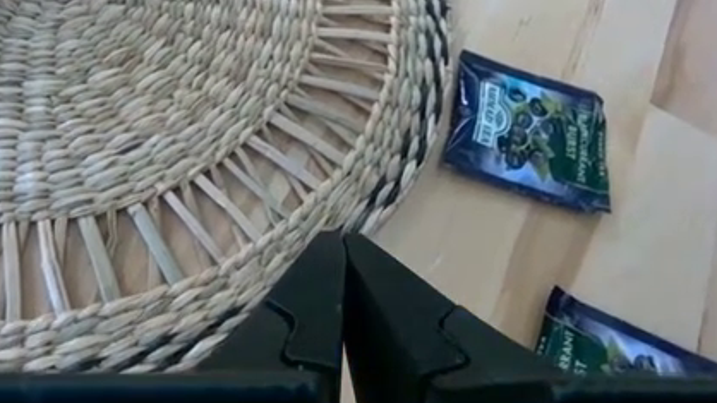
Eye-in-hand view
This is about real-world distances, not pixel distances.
Distance (point [120, 30], point [62, 151]) ... 6 cm
point [290, 47] to point [685, 350] straight line ... 21 cm
camera depth of point [290, 47] ... 25 cm
